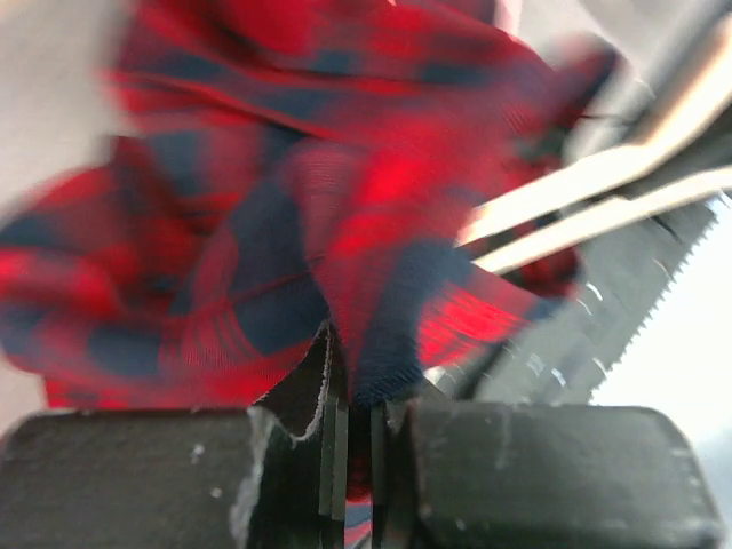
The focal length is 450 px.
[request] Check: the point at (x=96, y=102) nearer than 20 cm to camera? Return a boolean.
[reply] false
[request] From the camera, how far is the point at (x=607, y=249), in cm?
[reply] About 41.9 cm from the camera.
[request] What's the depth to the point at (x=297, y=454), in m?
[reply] It's 0.047 m away.
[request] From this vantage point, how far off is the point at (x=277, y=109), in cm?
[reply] That's 27.3 cm.
